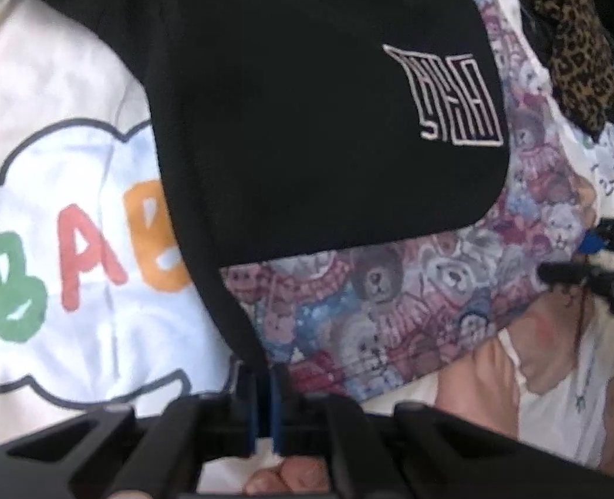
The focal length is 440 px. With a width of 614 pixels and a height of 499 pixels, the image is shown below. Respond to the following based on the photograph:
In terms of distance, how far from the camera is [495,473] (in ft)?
0.21

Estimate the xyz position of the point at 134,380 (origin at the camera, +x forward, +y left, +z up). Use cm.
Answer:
(15.4, 6.6, -5.0)

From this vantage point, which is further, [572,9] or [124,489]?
[572,9]

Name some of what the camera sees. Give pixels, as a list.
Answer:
- teddy-bear print garment [408,293]
- white outlined logo [451,101]
- black shorts [292,63]

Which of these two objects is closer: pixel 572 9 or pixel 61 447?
pixel 61 447

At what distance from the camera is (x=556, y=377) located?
1.050 ft

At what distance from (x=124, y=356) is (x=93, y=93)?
11.1 centimetres

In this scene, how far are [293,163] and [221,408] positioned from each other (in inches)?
5.09

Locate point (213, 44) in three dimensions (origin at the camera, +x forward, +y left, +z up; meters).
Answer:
(0.184, 0.041, 0.096)

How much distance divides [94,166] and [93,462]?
0.13 meters

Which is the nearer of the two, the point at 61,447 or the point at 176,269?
the point at 61,447

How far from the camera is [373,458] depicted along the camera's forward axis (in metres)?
0.07

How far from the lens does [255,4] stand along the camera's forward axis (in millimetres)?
198

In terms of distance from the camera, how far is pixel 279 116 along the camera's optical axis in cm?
20.2

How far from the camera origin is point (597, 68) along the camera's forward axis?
39.0cm

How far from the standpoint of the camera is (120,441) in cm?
7.7

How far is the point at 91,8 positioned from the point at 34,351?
147 mm

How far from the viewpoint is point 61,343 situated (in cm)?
14.3
